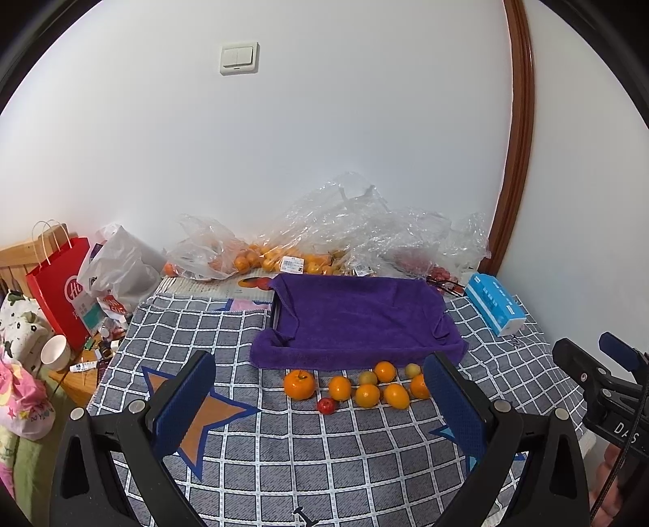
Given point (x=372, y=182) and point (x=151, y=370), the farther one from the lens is point (x=372, y=182).
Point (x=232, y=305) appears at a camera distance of 0.466 meters.
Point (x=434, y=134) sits 0.514 meters from the camera.
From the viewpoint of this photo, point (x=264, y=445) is 0.246 meters away.
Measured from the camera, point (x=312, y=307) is 0.480 meters away.
